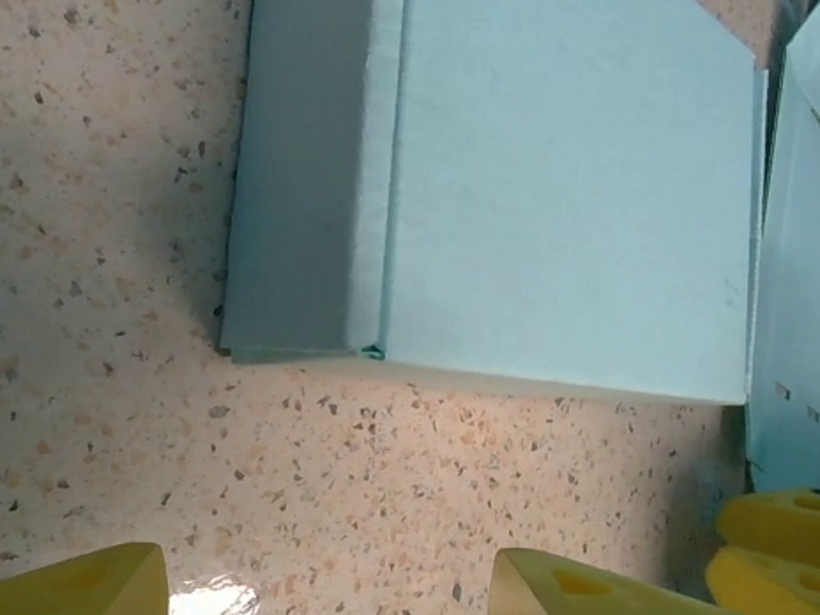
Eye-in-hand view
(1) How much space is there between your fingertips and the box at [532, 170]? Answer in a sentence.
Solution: Right now, the box at [532, 170] is 85 mm from the gripper tips.
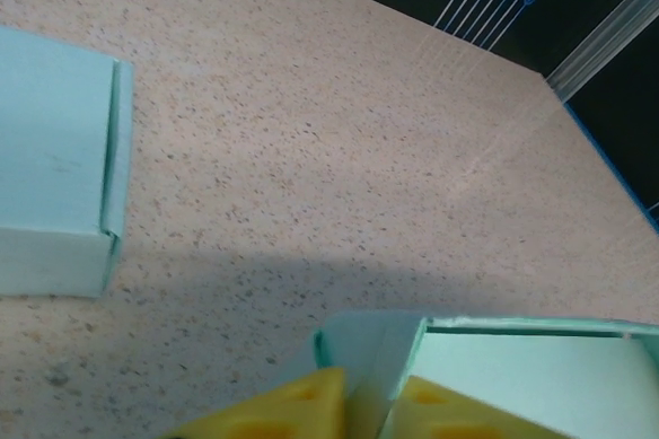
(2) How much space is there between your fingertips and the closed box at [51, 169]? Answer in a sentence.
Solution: Right now, the closed box at [51, 169] is 140 mm from the gripper tips.
